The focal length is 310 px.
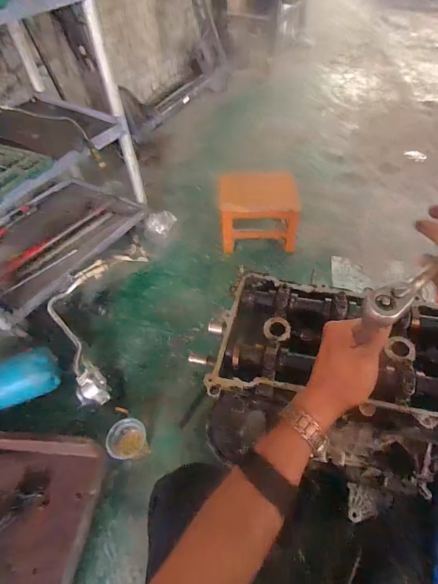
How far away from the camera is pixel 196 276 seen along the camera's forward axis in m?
1.19

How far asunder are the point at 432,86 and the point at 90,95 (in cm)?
224.7

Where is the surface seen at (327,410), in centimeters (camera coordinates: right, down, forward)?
(10.6, 11.5, 28.5)

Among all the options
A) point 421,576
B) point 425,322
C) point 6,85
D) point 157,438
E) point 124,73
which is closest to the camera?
point 425,322

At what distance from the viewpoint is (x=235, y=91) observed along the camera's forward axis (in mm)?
2063

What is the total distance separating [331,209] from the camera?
1354 mm

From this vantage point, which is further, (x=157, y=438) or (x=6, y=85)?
(x=6, y=85)

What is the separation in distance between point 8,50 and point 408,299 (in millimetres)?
1575

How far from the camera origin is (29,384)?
0.84m

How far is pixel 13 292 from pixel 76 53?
3.660ft

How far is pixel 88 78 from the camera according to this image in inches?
59.81

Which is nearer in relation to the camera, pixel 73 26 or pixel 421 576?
pixel 421 576

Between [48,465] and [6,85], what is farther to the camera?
[6,85]

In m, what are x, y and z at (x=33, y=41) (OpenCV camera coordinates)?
(-0.674, -0.923, 1.232)

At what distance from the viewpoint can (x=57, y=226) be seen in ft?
3.91

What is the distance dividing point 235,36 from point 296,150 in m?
0.94

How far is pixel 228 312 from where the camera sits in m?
0.48

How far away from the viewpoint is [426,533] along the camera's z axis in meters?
0.62

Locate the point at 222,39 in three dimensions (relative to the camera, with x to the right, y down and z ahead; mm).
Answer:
(36, -1696, 2133)

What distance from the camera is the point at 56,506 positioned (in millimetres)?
773

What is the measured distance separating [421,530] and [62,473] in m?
0.86

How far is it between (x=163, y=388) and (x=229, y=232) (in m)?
0.63

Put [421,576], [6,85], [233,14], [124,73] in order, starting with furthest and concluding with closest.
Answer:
1. [233,14]
2. [124,73]
3. [6,85]
4. [421,576]
